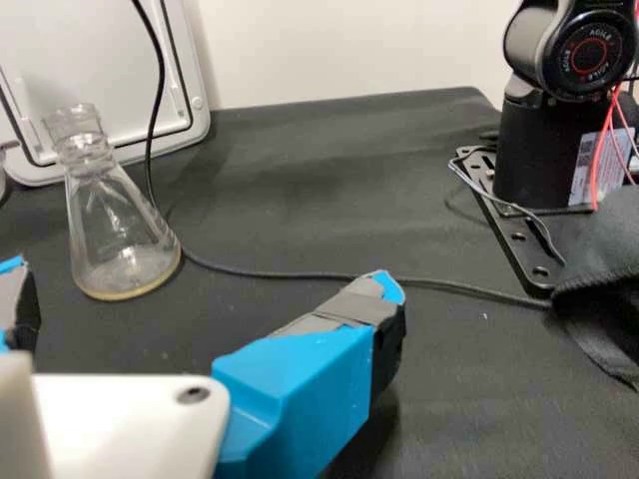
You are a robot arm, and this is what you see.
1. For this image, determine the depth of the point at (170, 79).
About 613 mm.
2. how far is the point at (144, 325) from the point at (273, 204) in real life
About 188 mm.
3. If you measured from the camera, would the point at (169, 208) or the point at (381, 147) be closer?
The point at (169, 208).
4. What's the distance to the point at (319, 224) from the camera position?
About 409 mm.
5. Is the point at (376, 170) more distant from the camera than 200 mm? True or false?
True.
